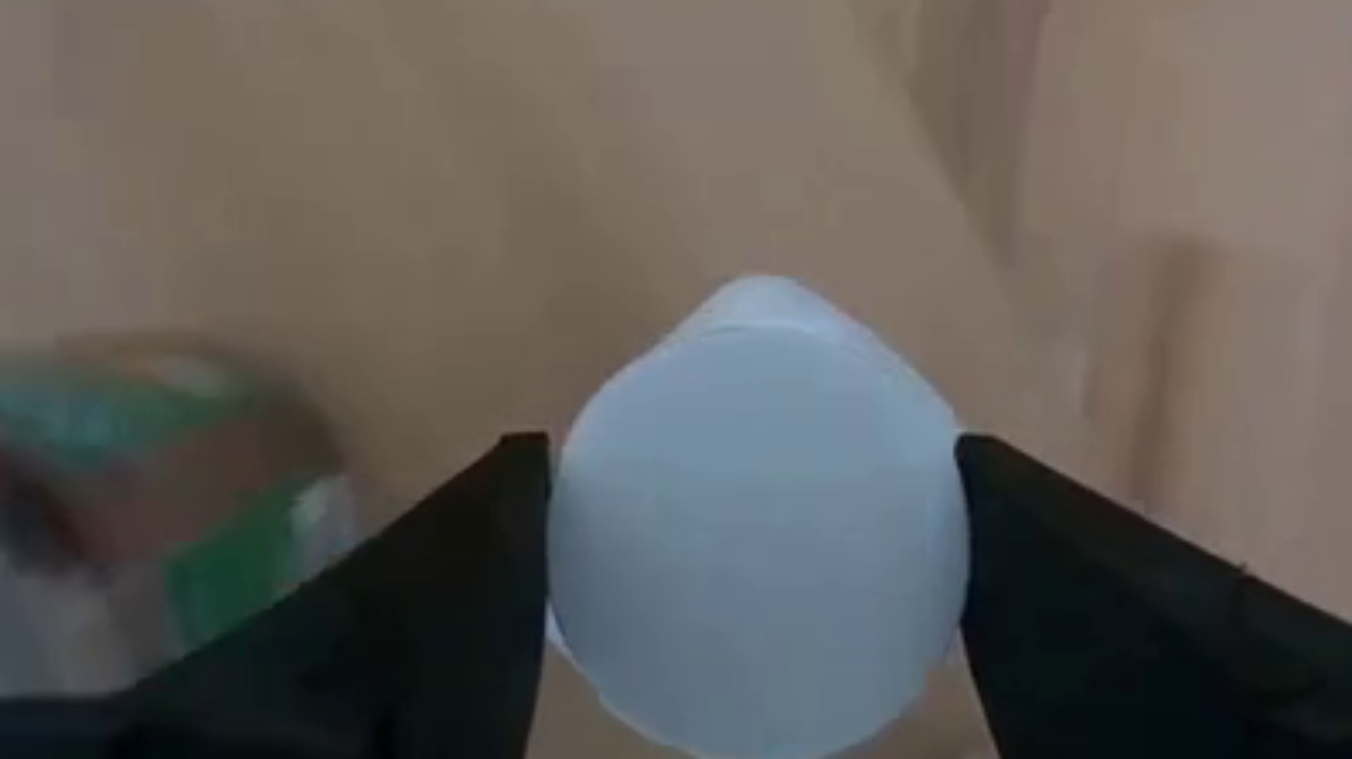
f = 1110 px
the white-capped bottle at (x=754, y=519) - width ... 41 millimeters
the white-capped bottle at (x=754, y=519) depth estimate ... 98 millimeters
